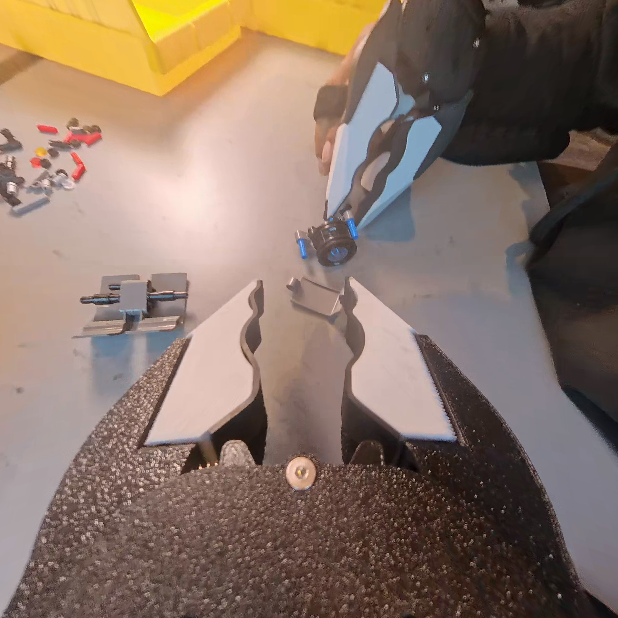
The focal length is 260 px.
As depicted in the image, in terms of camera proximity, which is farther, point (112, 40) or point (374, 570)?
point (112, 40)

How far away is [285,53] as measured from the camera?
0.36 meters

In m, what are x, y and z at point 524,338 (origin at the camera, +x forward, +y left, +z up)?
(0.195, -0.161, -0.022)

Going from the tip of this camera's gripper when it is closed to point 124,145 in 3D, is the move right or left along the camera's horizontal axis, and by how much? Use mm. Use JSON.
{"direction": "left", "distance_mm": 176}

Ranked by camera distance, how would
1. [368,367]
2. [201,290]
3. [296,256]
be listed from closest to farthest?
[368,367], [201,290], [296,256]

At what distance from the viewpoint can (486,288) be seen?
212 mm

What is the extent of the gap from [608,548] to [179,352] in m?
0.24

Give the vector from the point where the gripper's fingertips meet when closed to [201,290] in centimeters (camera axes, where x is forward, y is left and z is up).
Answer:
(3.5, 7.8, -0.1)

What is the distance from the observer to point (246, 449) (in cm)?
5.9

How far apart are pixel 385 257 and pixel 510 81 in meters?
0.23

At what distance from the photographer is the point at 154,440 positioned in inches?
2.43

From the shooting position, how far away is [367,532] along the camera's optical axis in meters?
0.04

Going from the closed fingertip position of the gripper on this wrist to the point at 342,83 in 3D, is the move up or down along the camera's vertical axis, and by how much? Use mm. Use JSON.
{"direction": "up", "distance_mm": 159}

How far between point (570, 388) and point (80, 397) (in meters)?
0.31

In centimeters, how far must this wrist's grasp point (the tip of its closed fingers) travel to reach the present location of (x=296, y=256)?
6.4

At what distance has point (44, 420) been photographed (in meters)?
0.14

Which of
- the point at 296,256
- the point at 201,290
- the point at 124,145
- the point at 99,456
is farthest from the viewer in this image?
the point at 124,145

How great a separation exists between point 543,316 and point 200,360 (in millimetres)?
253

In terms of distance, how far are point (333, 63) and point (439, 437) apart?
0.48 metres

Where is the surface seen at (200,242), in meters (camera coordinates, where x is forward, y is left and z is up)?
(0.206, 0.087, 0.053)

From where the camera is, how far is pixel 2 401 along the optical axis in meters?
0.14

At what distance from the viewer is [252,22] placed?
0.37 m

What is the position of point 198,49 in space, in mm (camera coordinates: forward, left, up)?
(284, 121, 285)

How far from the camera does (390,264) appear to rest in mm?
214

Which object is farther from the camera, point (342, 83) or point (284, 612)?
point (342, 83)

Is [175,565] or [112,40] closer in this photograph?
[175,565]

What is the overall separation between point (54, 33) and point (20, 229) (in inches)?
9.29
